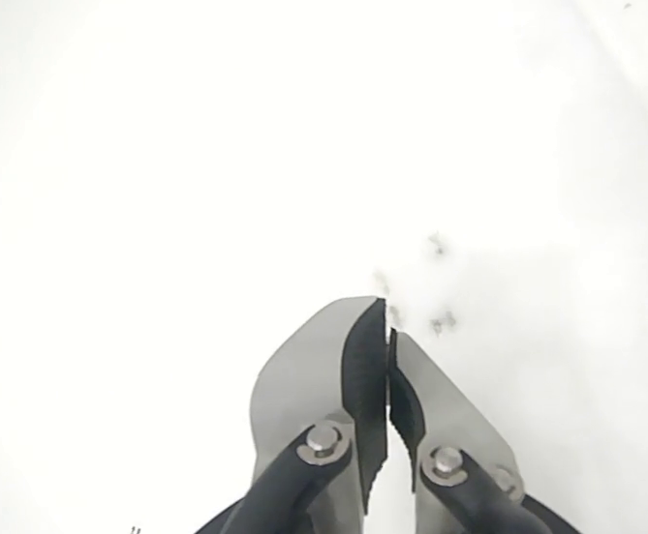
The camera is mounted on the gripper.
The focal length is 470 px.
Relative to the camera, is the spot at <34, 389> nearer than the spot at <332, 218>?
No.
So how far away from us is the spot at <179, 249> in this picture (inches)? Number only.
9
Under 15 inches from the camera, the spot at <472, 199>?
Yes.
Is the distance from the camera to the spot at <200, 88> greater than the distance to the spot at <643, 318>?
Yes.
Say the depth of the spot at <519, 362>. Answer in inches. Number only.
6
